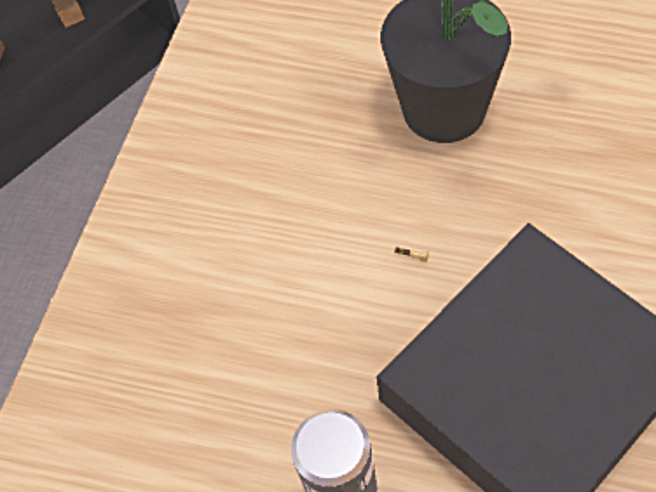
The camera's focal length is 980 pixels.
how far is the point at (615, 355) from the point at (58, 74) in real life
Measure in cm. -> 172.1 cm.
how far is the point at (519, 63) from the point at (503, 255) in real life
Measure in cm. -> 25.8 cm.
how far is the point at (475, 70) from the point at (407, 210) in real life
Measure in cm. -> 14.3 cm.
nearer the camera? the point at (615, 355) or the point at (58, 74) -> The point at (615, 355).
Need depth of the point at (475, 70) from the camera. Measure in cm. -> 83.7 cm.
